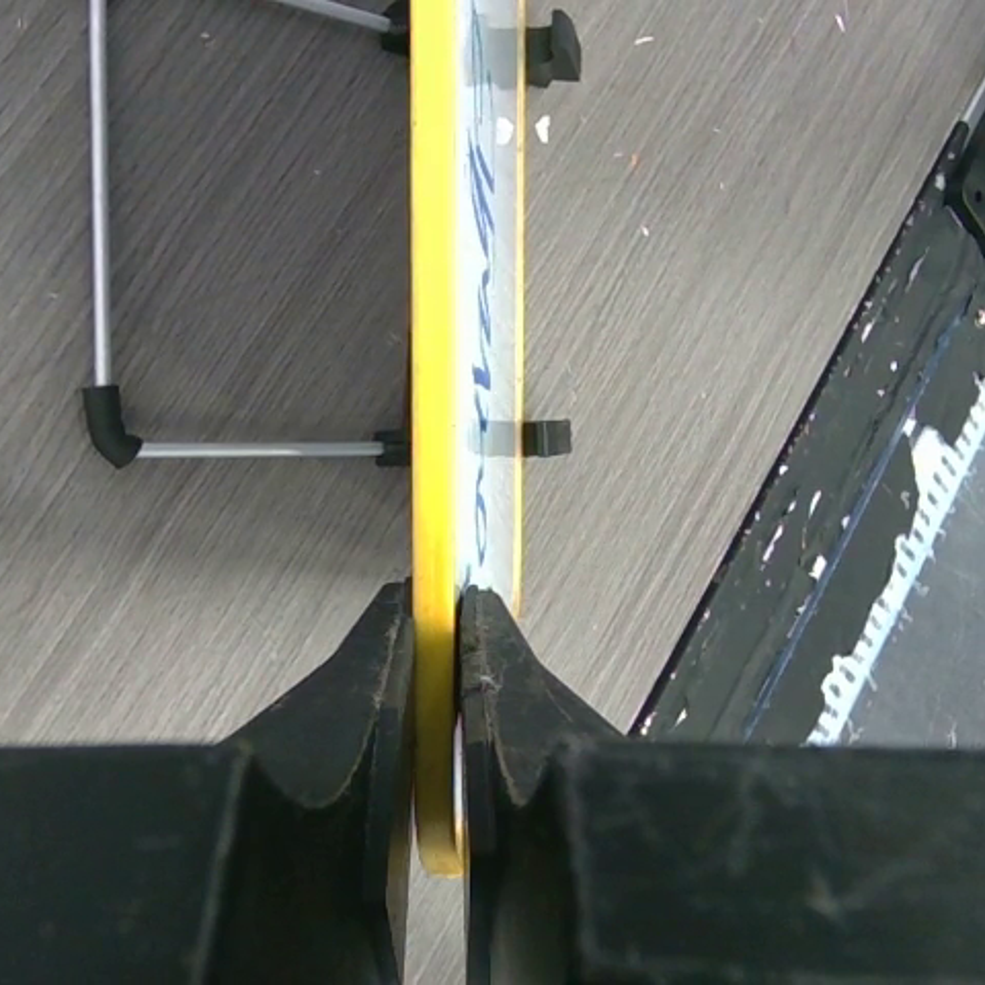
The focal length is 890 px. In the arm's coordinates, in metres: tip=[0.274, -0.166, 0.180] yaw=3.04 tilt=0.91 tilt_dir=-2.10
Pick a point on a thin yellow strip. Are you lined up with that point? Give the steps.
Thin yellow strip: pixel (438, 473)
Spot straight below the gripper: (205, 518)
Error right in the picture ≈ -0.011 m (measured parallel to the ground, though from here the point appears right of the landing spot)
Error up in the picture ≈ 0.023 m
Picture right, in the arm's axes = (cos(yaw), sin(yaw)) = (cos(3.04), sin(3.04)) = (-0.995, 0.101)
Picture up, in the arm's axes = (-sin(yaw), cos(yaw)) = (-0.101, -0.995)
Move = error right × picture right + error up × picture up = -0.011 × (-0.995, 0.101) + 0.023 × (-0.101, -0.995) = (0.009, -0.024) m
Target = tip + move = (0.274, -0.166) + (0.009, -0.024) = (0.283, -0.190) m
Length of the move = √(0.009² + (-0.024)²) = 0.026 m
Lined up (within 0.02 m)? 0.026 ≥ 0.02, so no
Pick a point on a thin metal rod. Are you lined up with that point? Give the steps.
Thin metal rod: pixel (99, 380)
Spot straight below the gripper: (205, 518)
Error right in the picture ≈ -0.033 m
Error up in the picture ≈ 0.045 m
Picture right, in the arm's axes = (cos(yaw), sin(yaw)) = (cos(3.04), sin(3.04)) = (-0.995, 0.101)
Picture up, in the arm's axes = (-sin(yaw), cos(yaw)) = (-0.101, -0.995)
Move = error right × picture right + error up × picture up = -0.033 × (-0.995, 0.101) + 0.045 × (-0.101, -0.995) = (0.028, -0.048) m
Target = tip + move = (0.274, -0.166) + (0.028, -0.048) = (0.302, -0.214) m
Length of the move = √(0.028² + (-0.048)²) = 0.056 m
Lined up (within 0.02 m)? 0.056 ≥ 0.02, so no
